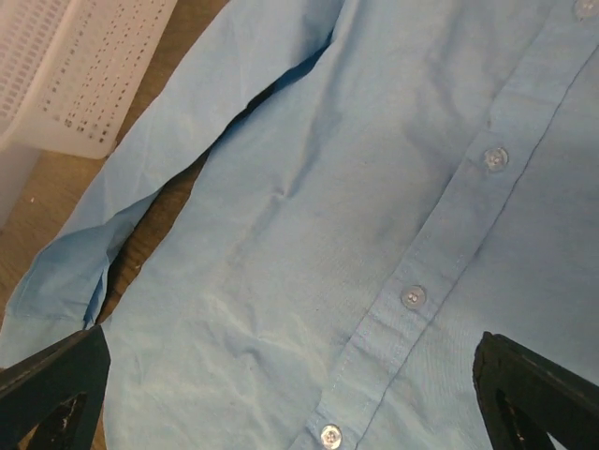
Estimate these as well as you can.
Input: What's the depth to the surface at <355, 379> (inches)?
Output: Somewhere near 7.8 inches.
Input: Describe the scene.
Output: A light blue button-up shirt is spread out on a brown wooden-looking surface, with one sleeve lying along its left side. Part of a white perforated plastic basket shows at the top left. Two dark gripper fingers reach in from the lower corners.
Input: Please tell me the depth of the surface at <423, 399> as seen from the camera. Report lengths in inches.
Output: Maybe 7.0 inches.
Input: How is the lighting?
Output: The lighting is soft and rather dim, with no harsh glare on the fabric.
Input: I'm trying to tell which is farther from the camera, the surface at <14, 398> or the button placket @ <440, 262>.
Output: The button placket @ <440, 262> is deeper.
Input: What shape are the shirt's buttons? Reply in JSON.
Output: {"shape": "round"}
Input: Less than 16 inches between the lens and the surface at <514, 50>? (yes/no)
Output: Yes
